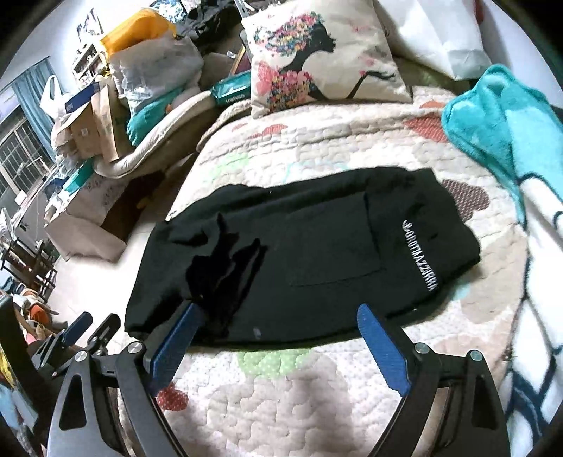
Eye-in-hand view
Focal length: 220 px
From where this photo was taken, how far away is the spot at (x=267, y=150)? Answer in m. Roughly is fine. The spot at (x=267, y=150) sits 0.36m from the camera.
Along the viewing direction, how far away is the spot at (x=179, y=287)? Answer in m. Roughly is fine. The spot at (x=179, y=287) appears at a camera distance of 0.20m.
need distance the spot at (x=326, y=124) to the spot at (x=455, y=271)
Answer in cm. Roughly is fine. The segment joining the spot at (x=326, y=124) and the spot at (x=455, y=271) has a length of 30cm.
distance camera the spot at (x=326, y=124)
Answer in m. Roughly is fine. Measured from the camera, the spot at (x=326, y=124) is 0.33m away.
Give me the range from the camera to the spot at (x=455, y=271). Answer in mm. Measured from the camera, the spot at (x=455, y=271) is 131mm away.
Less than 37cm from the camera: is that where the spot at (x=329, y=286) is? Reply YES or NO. YES
